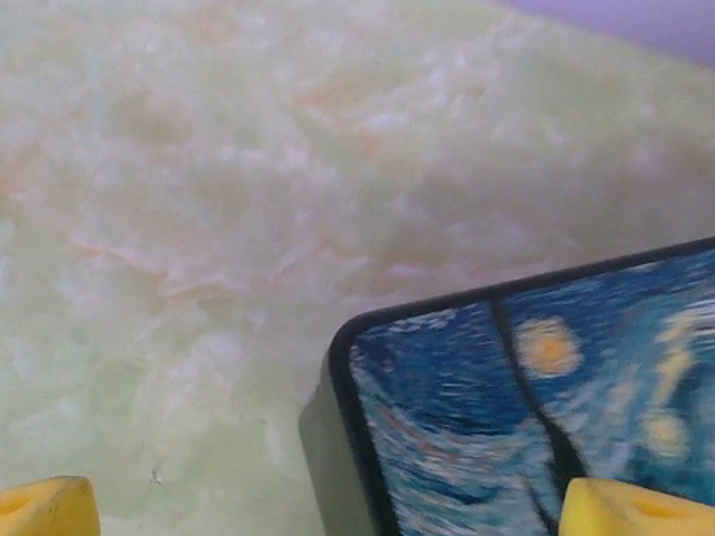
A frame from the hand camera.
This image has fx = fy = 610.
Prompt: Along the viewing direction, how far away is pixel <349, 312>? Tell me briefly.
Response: The distance between the lens and pixel <349, 312> is 253 millimetres.

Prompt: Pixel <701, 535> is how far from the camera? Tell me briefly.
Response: The distance from the camera to pixel <701, 535> is 73 millimetres.

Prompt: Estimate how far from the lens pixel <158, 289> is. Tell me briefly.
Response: Pixel <158, 289> appears at a camera distance of 239 millimetres.

